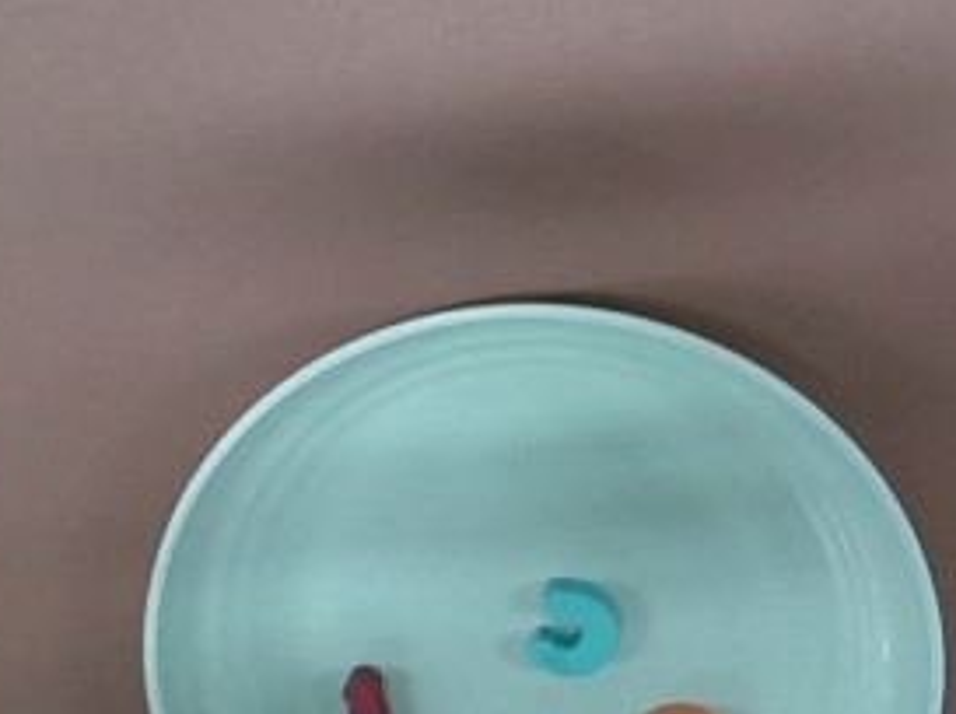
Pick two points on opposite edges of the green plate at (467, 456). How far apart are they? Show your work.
Physical size ≈ 19.5 cm
Edges: (145, 659), (943, 659)
Size in pixels = 943 - 145 = 798 px
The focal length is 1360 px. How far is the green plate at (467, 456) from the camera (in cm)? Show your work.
Distance from the camera = focal length × physical size / size in pixels = 1360 × 19.5 / 798 = 33.2 cm
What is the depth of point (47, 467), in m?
0.35
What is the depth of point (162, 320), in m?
0.34
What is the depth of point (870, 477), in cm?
31.1
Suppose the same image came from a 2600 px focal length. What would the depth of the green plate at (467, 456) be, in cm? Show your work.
Distance from the camera = focal length × physical size / size in pixels = 2600 × 19.5 / 798 = 63.5 cm
